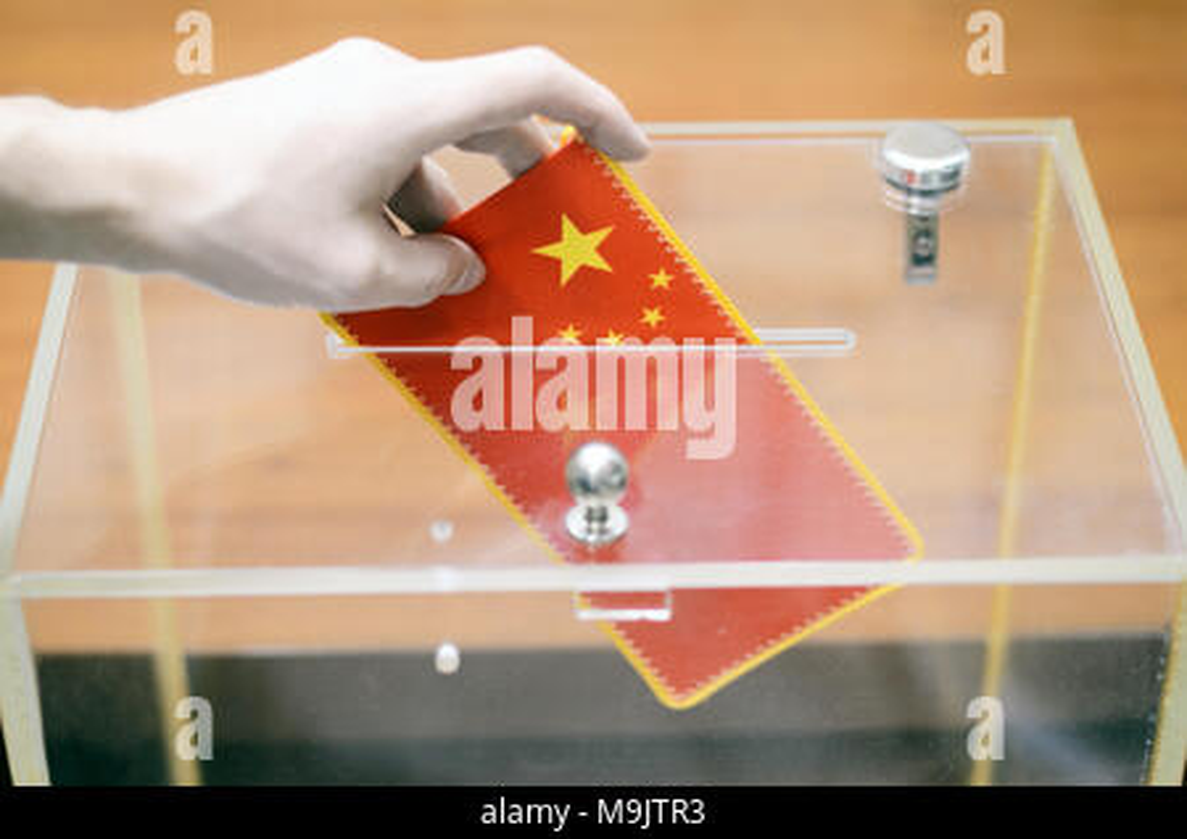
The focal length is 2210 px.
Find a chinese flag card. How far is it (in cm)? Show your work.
Pixel: (655, 412)
Opposite edges: (460, 217), (824, 623)
Apparent size = √((824 − 460)² + (623 − 217)²) = 545 px
Actual size ≈ 17.5 cm
Depth = focal length × actual size / apparent size = 2210 × 17.5 / 545 = 71.0 cm
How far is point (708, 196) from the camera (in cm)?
80.9
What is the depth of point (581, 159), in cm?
69.7
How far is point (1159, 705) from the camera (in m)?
0.684
